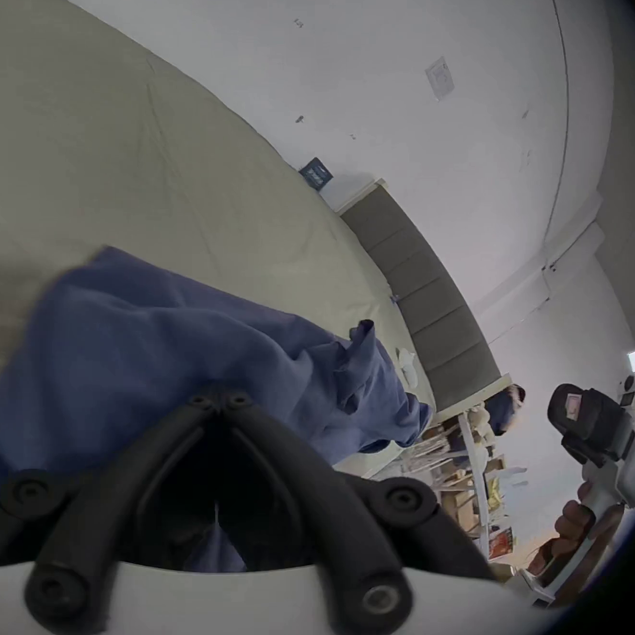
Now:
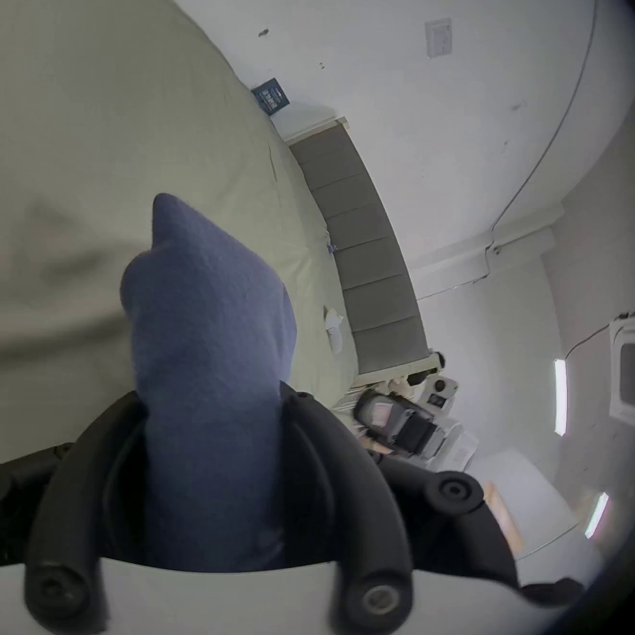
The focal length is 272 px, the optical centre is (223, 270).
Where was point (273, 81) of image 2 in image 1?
[316, 160]
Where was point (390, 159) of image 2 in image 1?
[431, 207]
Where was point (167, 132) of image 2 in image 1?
[261, 207]
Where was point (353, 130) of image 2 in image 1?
[391, 188]
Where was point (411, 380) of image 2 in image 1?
[488, 406]
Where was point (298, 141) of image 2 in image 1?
[347, 209]
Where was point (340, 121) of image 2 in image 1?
[379, 183]
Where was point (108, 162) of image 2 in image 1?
[239, 223]
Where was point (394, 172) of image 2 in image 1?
[437, 219]
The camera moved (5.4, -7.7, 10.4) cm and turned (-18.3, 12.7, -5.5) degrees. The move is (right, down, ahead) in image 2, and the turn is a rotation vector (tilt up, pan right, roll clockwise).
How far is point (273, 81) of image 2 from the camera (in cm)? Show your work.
Same point in image 1: (316, 160)
Lens distortion: too large to triangulate
Estimated depth ~ 98.5 cm
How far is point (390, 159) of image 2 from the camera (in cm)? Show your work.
Same point in image 1: (431, 207)
Lens distortion: too large to triangulate
Estimated depth ~ 153.1 cm
